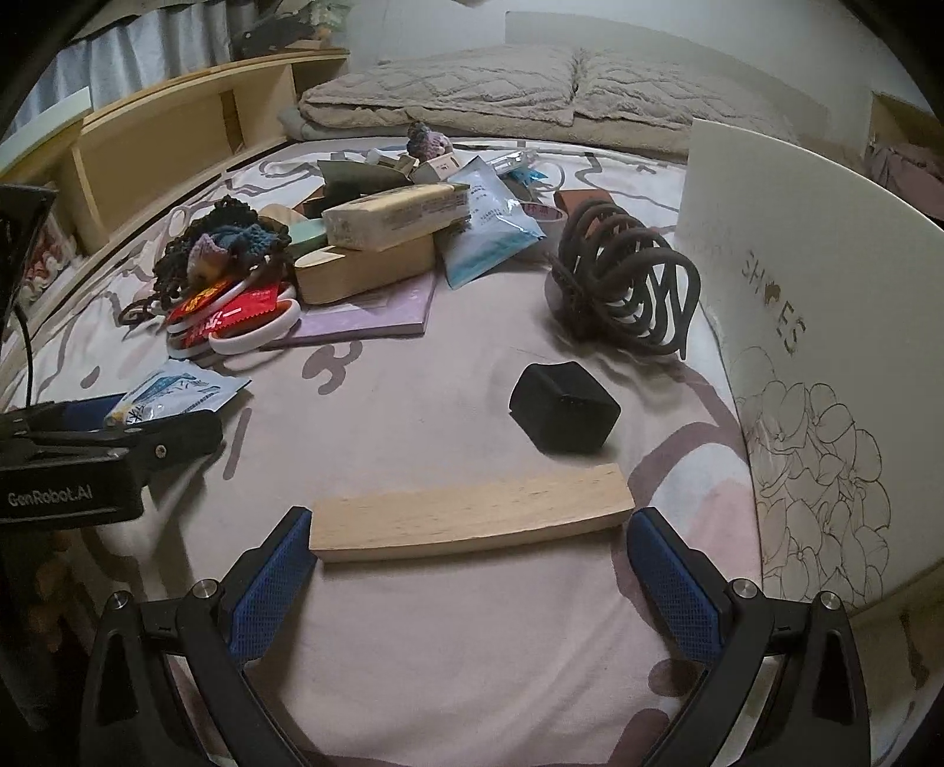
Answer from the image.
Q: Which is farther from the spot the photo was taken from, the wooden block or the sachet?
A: the sachet
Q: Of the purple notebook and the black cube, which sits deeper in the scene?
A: the purple notebook
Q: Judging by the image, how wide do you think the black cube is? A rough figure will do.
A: 4 centimetres
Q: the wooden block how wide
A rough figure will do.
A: 2 centimetres
